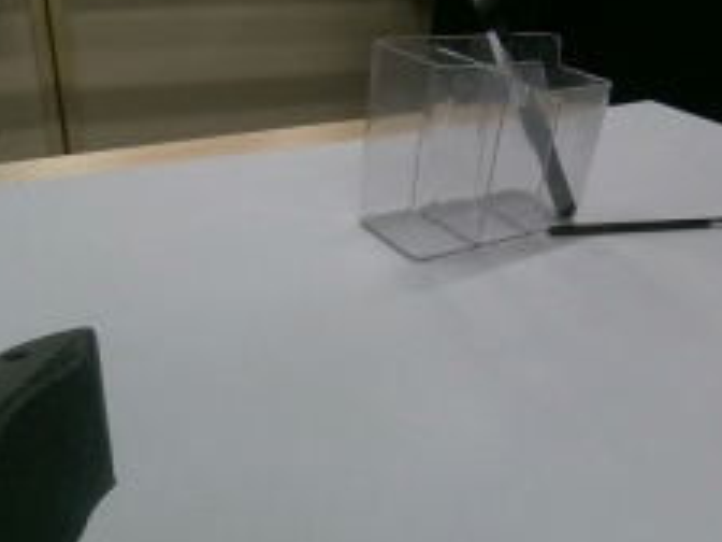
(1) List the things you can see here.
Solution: There is a clear plastic holder with compartments, two slender dark tools, a table and part of a dark gripper.
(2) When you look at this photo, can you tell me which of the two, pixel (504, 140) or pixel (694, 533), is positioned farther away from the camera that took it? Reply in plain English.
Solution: Between pixel (504, 140) and pixel (694, 533), the one lying at greater depth is pixel (504, 140).
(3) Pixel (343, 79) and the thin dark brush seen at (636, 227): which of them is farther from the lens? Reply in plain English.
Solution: For pixel (343, 79) versus the thin dark brush seen at (636, 227), the deeper object is pixel (343, 79).
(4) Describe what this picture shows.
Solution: A clear divided holder with a dark, slender tool leaning inside it stands on a table, with another thin dark tool lying beside it and a dark gripper part at the lower left.
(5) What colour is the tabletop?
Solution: The tabletop is white.
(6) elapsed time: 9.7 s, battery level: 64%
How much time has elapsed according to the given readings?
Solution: The elapsed time is 9.7 s.
